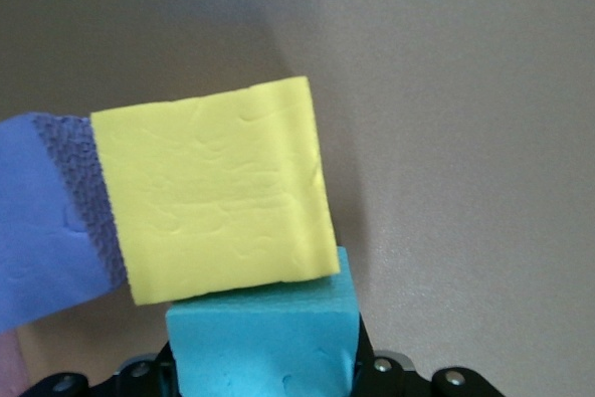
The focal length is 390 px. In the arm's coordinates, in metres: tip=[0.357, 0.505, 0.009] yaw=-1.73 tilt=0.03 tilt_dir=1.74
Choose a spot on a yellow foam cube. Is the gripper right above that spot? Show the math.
Yellow foam cube: at (216, 190)
Where the gripper would land: (273, 327)
Gap right in the picture ≈ -0.010 m
Gap up in the picture ≈ 0.064 m
Picture right, in the arm's axes = (cos(yaw), sin(yaw)) = (cos(-1.73), sin(-1.73)) = (-0.159, -0.987)
Picture up, in the arm's axes = (-sin(yaw), cos(yaw)) = (0.987, -0.159)
Move = gap right · picture right + gap up · picture up = -0.010 · (-0.159, -0.987) + 0.064 · (0.987, -0.159) = (0.065, 0.000) m
Target = tip + move = (0.357, 0.505) + (0.065, 0.000) = (0.422, 0.505) m
Length of the move = √(0.065² + 0.000²) = 0.065 m
Lined up (within 0.02 m)? 0.065 ≥ 0.02, so no
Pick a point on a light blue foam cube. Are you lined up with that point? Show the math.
Light blue foam cube: at (260, 356)
Where the gripper would land: (273, 327)
Gap right in the picture ≈ 0.001 m
Gap up in the picture ≈ 0.015 m (measured parallel to the ground, though from here the point appears below the landing spot)
Picture right, in the arm's axes = (cos(yaw), sin(yaw)) = (cos(-1.73), sin(-1.73)) = (-0.159, -0.987)
Picture up, in the arm's axes = (-sin(yaw), cos(yaw)) = (0.987, -0.159)
Move = gap right · picture right + gap up · picture up = 0.001 · (-0.159, -0.987) + 0.015 · (0.987, -0.159) = (0.015, -0.003) m
Target = tip + move = (0.357, 0.505) + (0.015, -0.003) = (0.372, 0.502) m
Length of the move = √(0.015² + (-0.003)²) = 0.015 m
Lined up (within 0.02 m)? 0.015 < 0.02, so yes
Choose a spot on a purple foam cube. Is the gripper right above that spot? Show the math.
Purple foam cube: at (24, 245)
Where the gripper would land: (273, 327)
Gap right in the picture ≈ -0.071 m
Gap up in the picture ≈ 0.048 m
Picture right, in the arm's axes = (cos(yaw), sin(yaw)) = (cos(-1.73), sin(-1.73)) = (-0.159, -0.987)
Picture up, in the arm's axes = (-sin(yaw), cos(yaw)) = (0.987, -0.159)
Move = gap right · picture right + gap up · picture up = -0.071 · (-0.159, -0.987) + 0.048 · (0.987, -0.159) = (0.059, 0.062) m
Target = tip + move = (0.357, 0.505) + (0.059, 0.062) = (0.416, 0.567) m
Length of the move = √(0.059² + 0.062²) = 0.086 m
Lined up (within 0.02 m)? 0.086 ≥ 0.02, so no
